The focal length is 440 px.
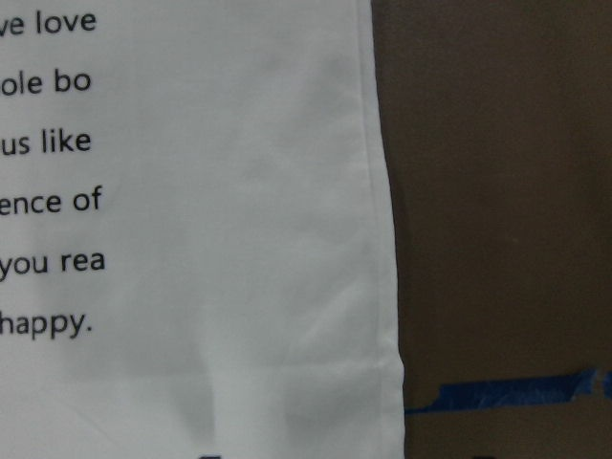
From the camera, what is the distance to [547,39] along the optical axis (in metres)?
0.16

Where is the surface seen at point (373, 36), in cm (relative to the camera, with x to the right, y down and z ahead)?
(2.5, -7.1, 16.4)

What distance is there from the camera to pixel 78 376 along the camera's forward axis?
164mm

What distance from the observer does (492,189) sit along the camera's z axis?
0.16m

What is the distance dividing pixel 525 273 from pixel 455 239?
0.092ft

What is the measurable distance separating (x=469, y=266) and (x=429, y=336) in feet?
0.10

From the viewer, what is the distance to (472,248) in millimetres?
163

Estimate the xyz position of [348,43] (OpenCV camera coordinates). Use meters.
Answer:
(0.015, -0.068, 0.162)

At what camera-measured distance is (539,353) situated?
162 millimetres

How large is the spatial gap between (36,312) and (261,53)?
0.13 metres

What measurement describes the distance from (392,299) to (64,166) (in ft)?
0.43

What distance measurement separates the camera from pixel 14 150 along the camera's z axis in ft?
0.54

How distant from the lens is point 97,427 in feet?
0.54

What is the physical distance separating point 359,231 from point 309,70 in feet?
0.20

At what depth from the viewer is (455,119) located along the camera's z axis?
0.16 metres

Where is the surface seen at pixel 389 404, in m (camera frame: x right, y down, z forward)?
(0.030, 0.065, 0.162)

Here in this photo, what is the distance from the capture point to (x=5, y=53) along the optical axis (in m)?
0.17

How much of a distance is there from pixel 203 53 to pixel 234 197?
0.06m
